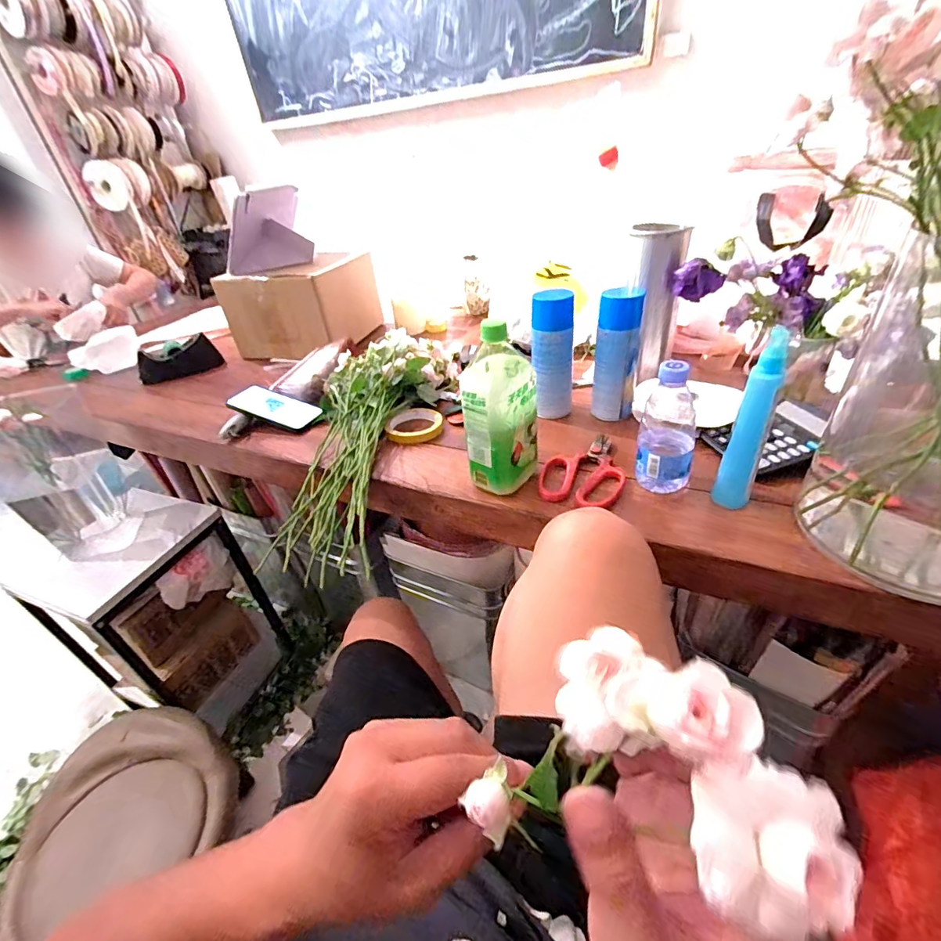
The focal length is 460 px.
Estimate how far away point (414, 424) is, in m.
0.760
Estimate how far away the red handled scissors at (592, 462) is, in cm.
62.1
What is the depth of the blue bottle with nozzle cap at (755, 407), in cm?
50.0
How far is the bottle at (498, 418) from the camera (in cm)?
58.0
